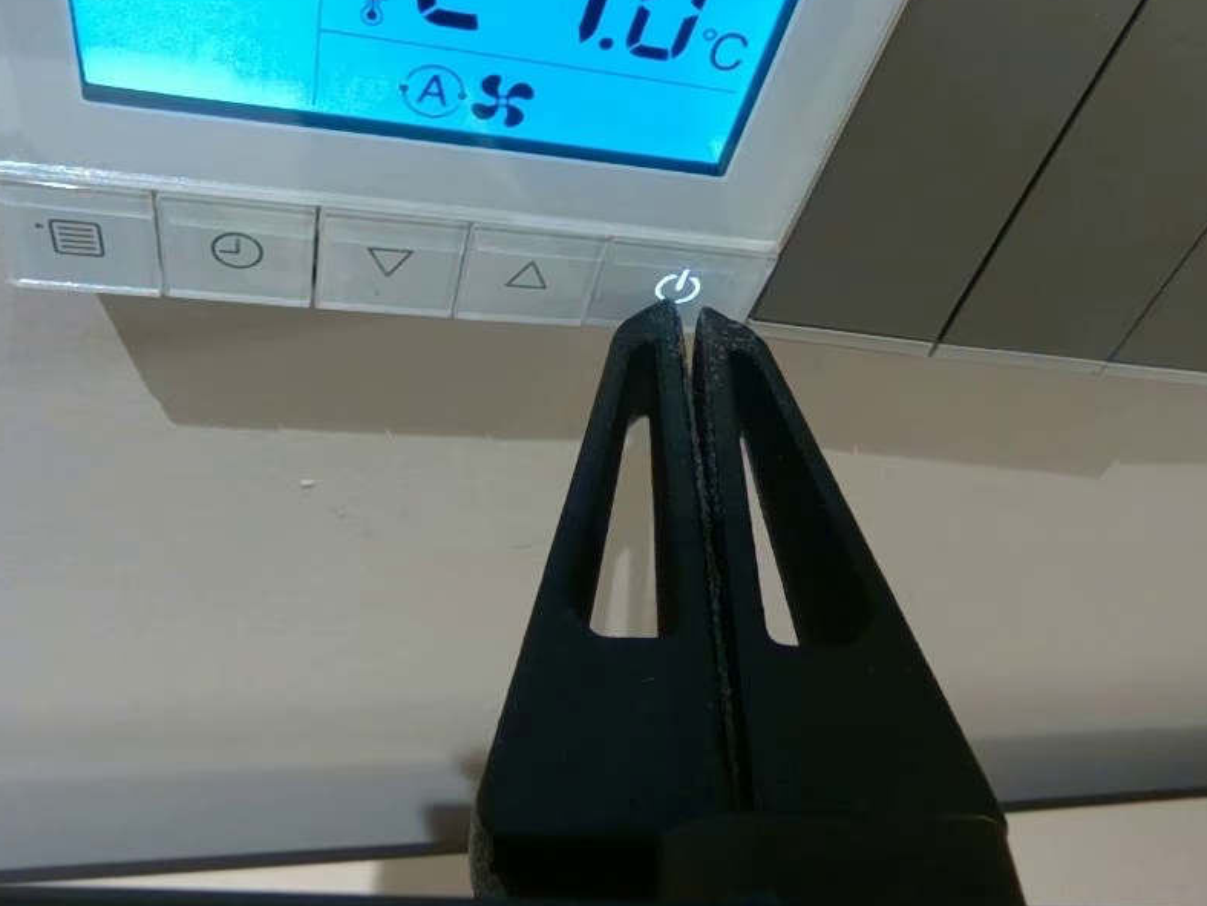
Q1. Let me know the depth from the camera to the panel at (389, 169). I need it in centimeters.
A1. 10.5cm

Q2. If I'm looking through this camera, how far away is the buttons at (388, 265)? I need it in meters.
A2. 0.115m

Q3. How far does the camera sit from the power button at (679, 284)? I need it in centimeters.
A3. 12.2cm

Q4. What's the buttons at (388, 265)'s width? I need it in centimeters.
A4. 1.6cm

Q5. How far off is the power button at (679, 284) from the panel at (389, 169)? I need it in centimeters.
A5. 3.8cm

